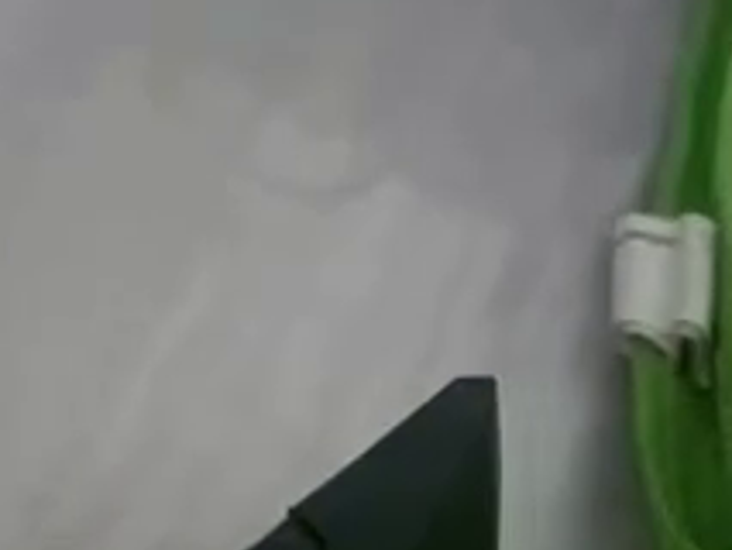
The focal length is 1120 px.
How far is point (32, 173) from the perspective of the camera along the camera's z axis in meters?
0.131

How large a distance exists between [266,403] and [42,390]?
0.024 m

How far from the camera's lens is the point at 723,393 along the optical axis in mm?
136

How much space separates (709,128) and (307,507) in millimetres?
106

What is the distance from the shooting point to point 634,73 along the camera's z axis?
18.1cm

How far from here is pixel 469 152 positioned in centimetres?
15.9

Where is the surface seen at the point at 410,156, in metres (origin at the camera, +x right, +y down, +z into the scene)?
(0.007, -0.016, 0.154)

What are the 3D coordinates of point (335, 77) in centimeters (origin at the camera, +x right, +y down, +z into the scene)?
(-0.4, -2.7, 15.5)

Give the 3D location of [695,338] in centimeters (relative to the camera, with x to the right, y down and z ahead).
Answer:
(4.3, 0.8, 13.9)

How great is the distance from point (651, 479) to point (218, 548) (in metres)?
0.053

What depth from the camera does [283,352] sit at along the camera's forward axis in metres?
0.133

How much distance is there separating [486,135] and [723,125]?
1.38 inches

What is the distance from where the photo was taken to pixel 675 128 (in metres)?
0.172

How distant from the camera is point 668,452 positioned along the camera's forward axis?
137mm

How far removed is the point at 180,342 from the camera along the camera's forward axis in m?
0.129

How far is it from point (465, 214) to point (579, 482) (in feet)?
0.129

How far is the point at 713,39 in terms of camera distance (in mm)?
177
